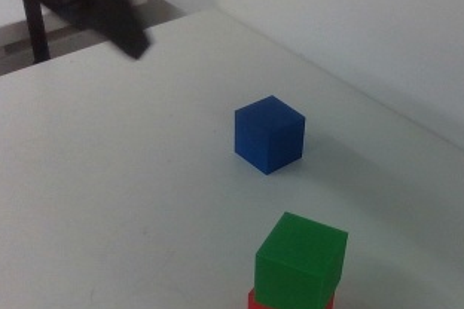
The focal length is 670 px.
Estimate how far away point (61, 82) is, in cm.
75.8
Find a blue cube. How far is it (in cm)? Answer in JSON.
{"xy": [269, 122], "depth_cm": 65.8}
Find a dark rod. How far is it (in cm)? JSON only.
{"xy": [37, 30], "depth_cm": 85.0}
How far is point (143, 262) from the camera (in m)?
0.57
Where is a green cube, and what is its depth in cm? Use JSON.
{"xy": [299, 260], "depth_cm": 46.2}
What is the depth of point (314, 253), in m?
0.47
